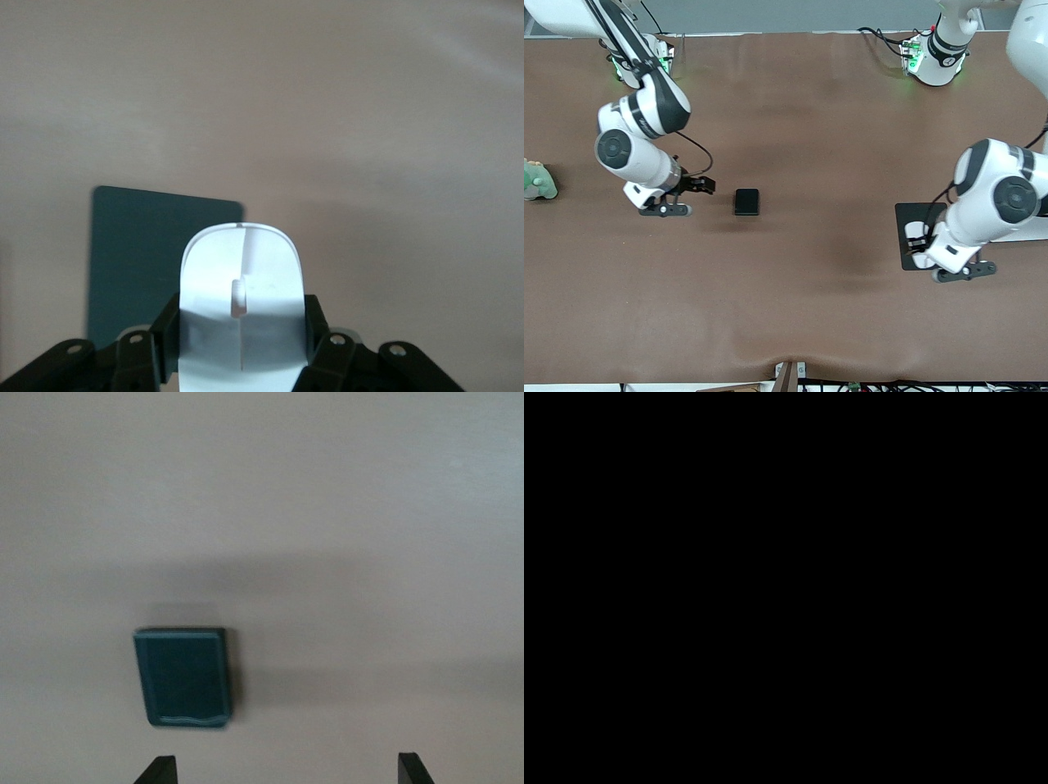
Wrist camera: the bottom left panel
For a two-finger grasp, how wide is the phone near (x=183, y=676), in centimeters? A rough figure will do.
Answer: 7 centimeters wide.
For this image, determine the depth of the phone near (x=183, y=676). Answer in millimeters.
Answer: Around 287 millimeters.
